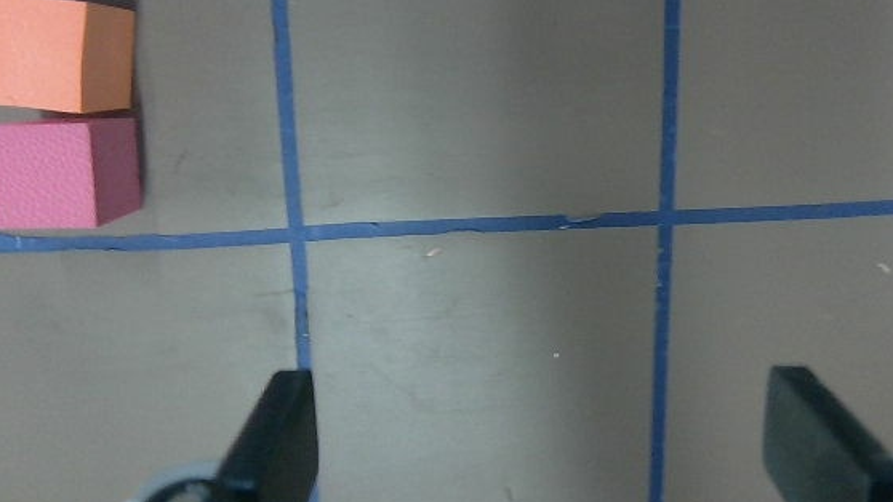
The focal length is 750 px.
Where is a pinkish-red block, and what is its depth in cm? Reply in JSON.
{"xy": [58, 173], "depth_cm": 42.0}
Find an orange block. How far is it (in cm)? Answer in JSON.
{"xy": [47, 53], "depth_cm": 40.7}
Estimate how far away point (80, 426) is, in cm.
51.1
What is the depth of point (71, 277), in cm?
49.0
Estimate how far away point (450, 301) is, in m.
0.499
